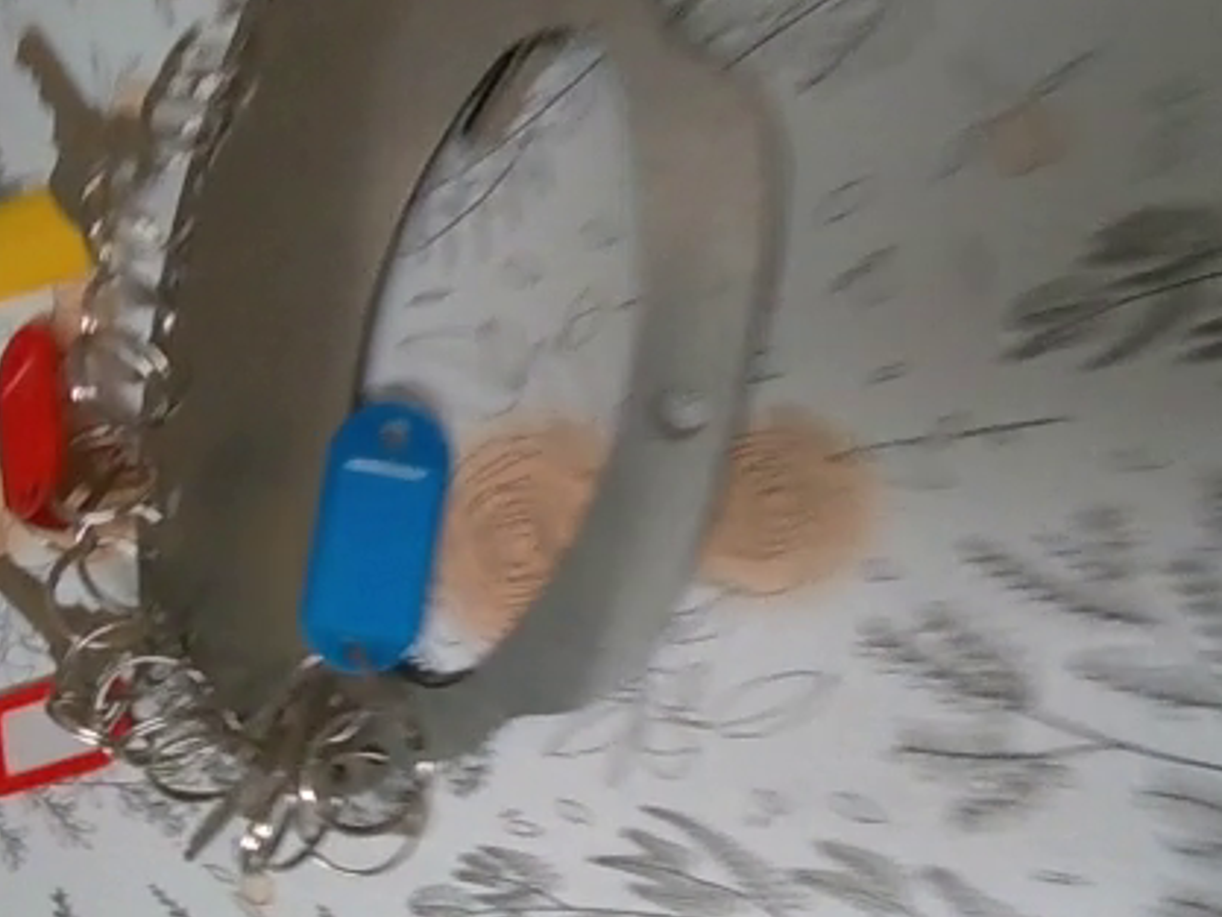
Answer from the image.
**Question:** From the camera's view, the space between the yellow-headed key located at (10,247) and the blue key located at (388,458) lies on which side of the blue key located at (388,458), right or left?
[1] right
[2] left
**Answer:** [2] left

**Question:** If the blue key located at (388,458) were mistakenly moved to exactly where the yellow-headed key located at (10,247) is, would it shift to the left or right?
[1] left
[2] right
**Answer:** [1] left

